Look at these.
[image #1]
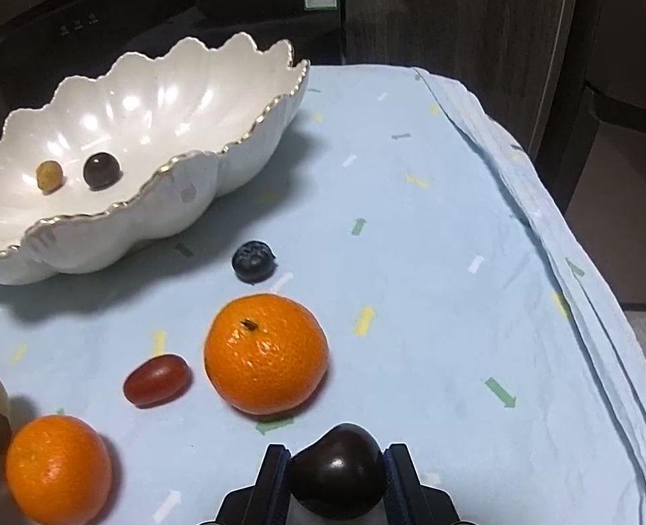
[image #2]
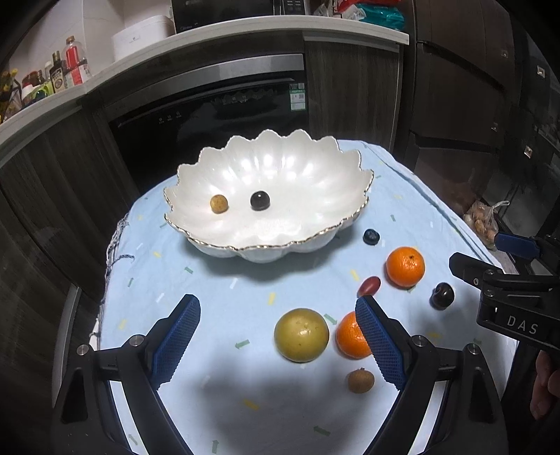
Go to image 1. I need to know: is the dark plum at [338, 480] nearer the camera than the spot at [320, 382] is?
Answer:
Yes
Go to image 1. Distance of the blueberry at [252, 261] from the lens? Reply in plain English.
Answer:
The camera is 19.5 cm from the blueberry at [252, 261].
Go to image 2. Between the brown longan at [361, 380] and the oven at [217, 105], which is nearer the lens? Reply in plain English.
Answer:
The nearer one is the brown longan.
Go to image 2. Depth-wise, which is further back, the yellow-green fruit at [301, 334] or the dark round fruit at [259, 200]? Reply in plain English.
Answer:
It would be the dark round fruit.
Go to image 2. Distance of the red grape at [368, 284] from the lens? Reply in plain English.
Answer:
20.7 cm from the camera.
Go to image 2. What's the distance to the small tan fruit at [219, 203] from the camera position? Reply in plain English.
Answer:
I'd say 30.6 cm.
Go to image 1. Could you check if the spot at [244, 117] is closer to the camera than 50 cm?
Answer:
Yes
